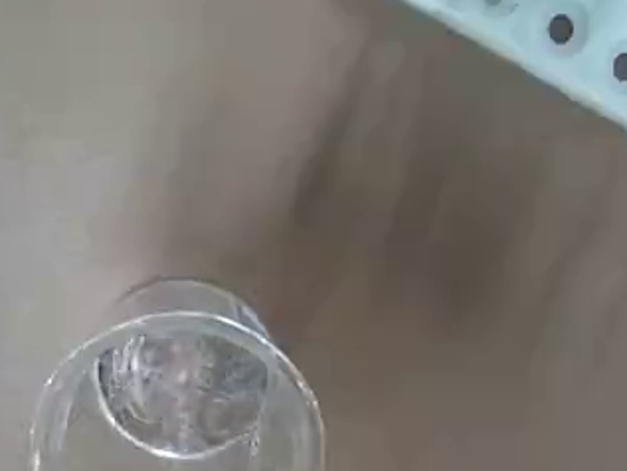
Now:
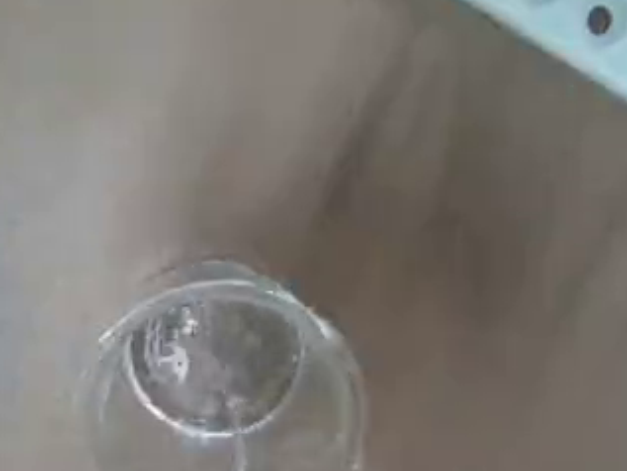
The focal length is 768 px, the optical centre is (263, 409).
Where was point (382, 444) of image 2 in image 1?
[357, 457]
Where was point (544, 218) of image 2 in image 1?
[514, 227]
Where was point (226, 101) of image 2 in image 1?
[188, 118]
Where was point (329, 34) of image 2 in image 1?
[290, 48]
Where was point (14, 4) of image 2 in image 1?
out of view
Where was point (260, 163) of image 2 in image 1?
[224, 179]
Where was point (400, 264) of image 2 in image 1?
[369, 276]
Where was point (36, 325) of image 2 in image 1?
[5, 347]
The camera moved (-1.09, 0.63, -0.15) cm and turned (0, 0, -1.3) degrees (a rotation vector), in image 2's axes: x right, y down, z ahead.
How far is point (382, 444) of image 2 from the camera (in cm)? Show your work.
Same point in image 1: (357, 457)
Lens distortion: small
With the camera's turn undone = (357, 457) rotated by (0, 0, 1.3) degrees = (356, 459)
Parallax in x = 356 - 382 = -26 px
Pixels from centre = 356 - 263 = 93 px
Depth = (focal length * move right - pixels from centre * move ahead) / parallax = (768 * (-1.09) - 93 * (-0.15)) / (-26) = (-837.12 - (-13.95)) / (-26) = -823.17 / (-26) = 31.7 cm
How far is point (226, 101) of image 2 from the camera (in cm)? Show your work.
Same point in image 1: (188, 118)
Lens distortion: small
With the camera's turn undone = (188, 118) rotated by (0, 0, 1.3) degrees = (195, 116)
Parallax in x = 195 - 226 = -31 px
Pixels from centre = 195 - 263 = -68 px
Depth = (focal length * move right - pixels from centre * move ahead) / parallax = (768 * (-1.09) - (-68) * (-0.15)) / (-31) = (-837.12 - 10.2) / (-31) = -847.32 / (-31) = 27.3 cm
